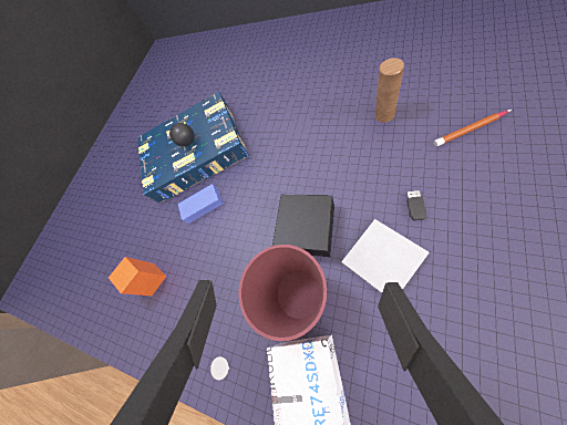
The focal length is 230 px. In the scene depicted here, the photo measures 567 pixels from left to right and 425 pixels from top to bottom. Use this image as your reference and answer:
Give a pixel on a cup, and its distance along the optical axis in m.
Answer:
(282, 292), 0.312 m

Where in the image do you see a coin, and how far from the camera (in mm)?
[219,368], 300 mm

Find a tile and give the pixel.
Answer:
(384,257)

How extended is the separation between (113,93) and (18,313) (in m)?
0.527

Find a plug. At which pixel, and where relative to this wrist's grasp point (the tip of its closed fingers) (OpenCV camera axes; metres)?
(415,206), offset (0.162, -0.057, 0.161)

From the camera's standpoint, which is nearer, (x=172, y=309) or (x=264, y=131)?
(x=172, y=309)

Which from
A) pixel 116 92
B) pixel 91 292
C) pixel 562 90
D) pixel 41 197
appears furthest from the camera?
pixel 116 92

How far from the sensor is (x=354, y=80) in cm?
42.1

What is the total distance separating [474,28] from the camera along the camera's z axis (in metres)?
0.391

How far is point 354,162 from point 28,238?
2.186 ft

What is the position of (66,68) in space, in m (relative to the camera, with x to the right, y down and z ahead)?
(-0.473, -0.316, 0.513)

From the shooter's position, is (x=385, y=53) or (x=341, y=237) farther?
(x=385, y=53)

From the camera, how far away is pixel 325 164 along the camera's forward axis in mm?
373

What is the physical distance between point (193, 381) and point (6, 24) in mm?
689

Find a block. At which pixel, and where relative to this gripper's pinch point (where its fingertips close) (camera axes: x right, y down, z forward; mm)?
(199, 204), offset (-148, -63, 249)

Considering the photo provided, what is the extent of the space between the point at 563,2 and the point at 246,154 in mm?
548

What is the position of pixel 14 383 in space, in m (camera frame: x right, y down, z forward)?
(-0.976, 0.622, 0.854)

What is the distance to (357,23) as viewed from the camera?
476 mm

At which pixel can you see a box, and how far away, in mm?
(307, 383), 225 mm

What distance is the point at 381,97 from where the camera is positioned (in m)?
0.332

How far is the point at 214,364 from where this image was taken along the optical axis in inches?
11.96

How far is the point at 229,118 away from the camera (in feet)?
1.372

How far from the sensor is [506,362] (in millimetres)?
231
